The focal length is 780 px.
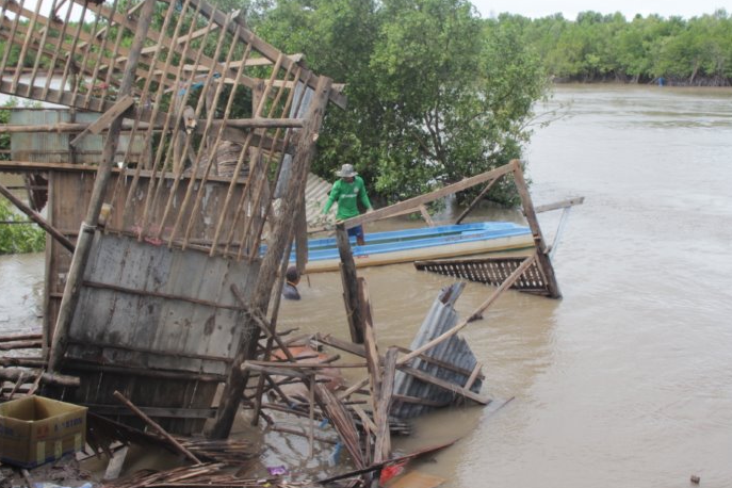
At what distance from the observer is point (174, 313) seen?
564 cm

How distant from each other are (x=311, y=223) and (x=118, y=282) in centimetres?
843

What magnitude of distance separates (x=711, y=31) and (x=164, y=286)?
223 ft

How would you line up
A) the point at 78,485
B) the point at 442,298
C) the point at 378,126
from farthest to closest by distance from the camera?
the point at 378,126, the point at 442,298, the point at 78,485

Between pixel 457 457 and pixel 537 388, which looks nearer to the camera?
pixel 457 457

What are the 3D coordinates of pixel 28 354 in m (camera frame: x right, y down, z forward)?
(-3.25, 1.06, 7.68)

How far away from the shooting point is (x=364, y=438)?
6351 mm

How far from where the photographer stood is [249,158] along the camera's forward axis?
20.8 ft

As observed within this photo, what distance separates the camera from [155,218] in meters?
5.45

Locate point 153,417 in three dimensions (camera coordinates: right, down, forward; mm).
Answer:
(-1561, 1277, 5847)

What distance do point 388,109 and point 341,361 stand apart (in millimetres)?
8979

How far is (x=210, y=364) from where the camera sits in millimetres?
5955

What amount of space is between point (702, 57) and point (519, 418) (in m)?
59.7

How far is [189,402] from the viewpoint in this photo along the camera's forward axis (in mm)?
6004

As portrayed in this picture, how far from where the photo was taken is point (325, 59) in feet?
52.0

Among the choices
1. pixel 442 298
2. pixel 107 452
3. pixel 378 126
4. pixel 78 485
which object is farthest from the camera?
pixel 378 126

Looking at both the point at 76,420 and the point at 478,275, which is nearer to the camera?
the point at 76,420

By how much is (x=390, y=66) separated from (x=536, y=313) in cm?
657

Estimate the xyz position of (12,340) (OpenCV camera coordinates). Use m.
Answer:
(-2.82, 0.77, 6.37)

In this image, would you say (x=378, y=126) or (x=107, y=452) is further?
(x=378, y=126)

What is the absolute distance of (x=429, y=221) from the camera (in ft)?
41.8

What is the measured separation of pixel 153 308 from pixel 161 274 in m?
0.25

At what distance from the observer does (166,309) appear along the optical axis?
18.3 ft
